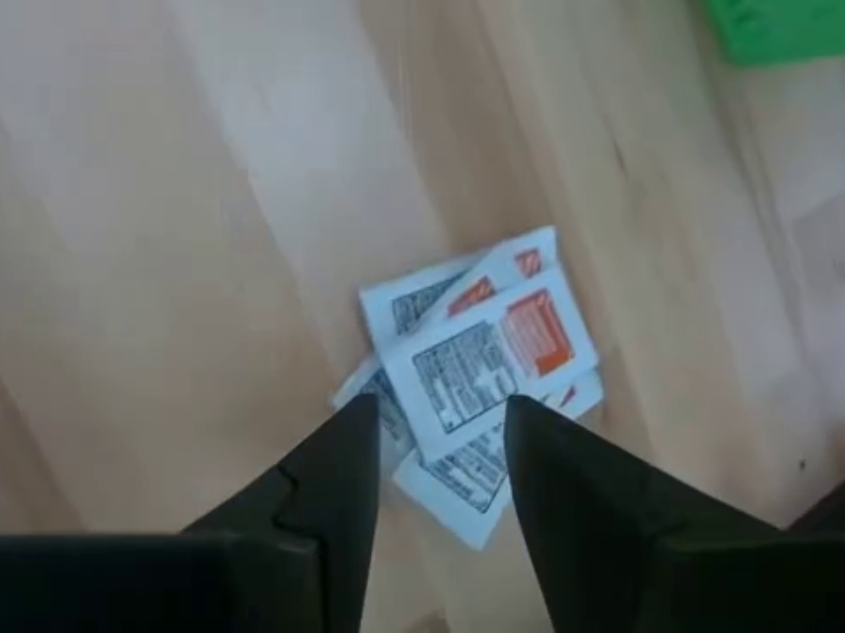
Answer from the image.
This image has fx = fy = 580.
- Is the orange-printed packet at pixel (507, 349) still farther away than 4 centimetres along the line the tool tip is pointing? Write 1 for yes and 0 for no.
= 1
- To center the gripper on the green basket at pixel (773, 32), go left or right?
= right
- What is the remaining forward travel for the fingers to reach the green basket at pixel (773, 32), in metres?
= 0.099
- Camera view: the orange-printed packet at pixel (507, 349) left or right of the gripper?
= right
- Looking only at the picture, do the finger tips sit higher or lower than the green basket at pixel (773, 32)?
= lower
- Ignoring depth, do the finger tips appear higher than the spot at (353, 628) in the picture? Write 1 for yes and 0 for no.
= 1
